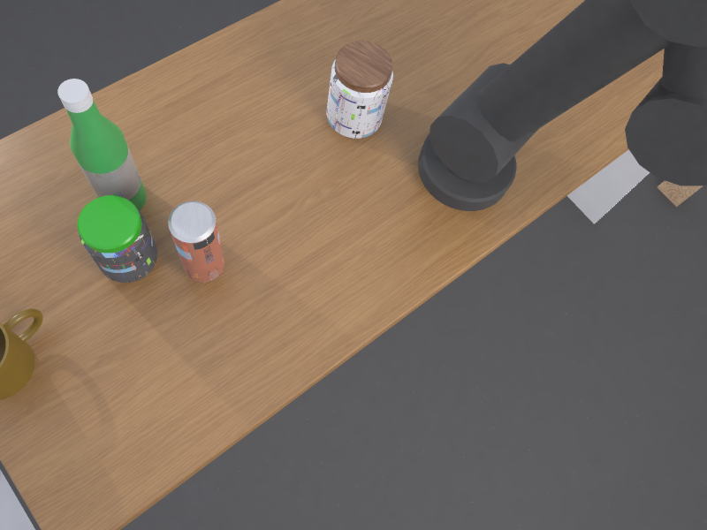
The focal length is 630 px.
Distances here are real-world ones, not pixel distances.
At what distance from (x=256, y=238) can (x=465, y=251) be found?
0.953 ft

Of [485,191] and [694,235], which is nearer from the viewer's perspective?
[485,191]

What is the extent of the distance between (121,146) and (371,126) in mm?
352

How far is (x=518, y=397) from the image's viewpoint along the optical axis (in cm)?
177.8

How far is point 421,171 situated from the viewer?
90.5cm

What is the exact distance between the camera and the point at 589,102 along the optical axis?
1.010 meters

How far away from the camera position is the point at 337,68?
830 mm

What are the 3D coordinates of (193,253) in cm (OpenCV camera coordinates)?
(-18.6, -1.4, 73.1)

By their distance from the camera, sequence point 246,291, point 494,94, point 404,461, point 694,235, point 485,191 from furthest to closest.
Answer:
1. point 694,235
2. point 404,461
3. point 485,191
4. point 246,291
5. point 494,94

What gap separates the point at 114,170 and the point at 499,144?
0.462 m

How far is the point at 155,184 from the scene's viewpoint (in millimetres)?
870

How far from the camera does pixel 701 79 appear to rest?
56.1 cm

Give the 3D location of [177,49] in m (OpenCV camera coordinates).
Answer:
(-0.586, -0.718, 2.094)

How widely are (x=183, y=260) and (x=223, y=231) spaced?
102 millimetres

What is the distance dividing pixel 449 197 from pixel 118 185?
1.433 feet

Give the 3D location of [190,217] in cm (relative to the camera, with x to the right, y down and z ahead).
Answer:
(-18.4, -5.3, 71.1)

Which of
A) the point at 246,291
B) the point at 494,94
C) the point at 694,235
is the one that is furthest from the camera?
the point at 694,235

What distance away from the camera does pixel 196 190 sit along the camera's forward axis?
34.39 inches

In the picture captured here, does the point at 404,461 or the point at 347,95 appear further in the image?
the point at 404,461

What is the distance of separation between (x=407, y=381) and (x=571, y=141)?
0.956 metres

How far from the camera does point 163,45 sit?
6.867ft

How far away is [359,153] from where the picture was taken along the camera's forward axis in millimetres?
926
